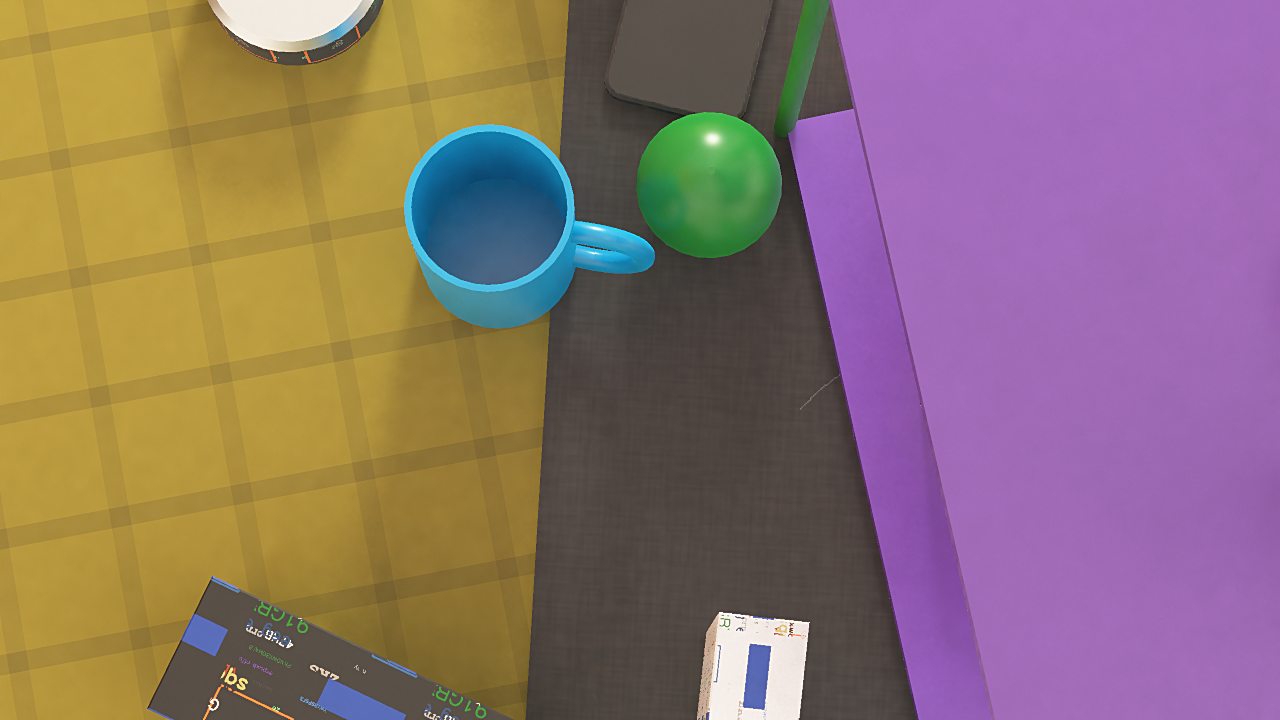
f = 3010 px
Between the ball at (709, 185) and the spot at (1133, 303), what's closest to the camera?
spot at (1133, 303)
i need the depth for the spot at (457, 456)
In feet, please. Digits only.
4.6
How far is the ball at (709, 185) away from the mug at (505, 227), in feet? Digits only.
0.4
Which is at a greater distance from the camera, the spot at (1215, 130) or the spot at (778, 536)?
spot at (778, 536)
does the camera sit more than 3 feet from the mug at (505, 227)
yes
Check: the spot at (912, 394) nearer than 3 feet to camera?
no
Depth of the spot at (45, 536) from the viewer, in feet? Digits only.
4.6
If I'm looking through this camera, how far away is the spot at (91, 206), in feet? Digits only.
4.6
